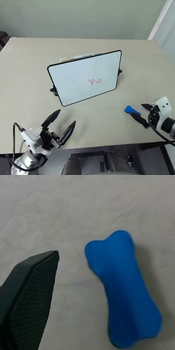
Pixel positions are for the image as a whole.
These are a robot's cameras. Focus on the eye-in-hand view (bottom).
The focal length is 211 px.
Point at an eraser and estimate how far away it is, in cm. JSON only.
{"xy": [123, 288], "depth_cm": 13.2}
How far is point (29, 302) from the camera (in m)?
0.067
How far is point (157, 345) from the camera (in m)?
0.125
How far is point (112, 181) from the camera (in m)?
0.205
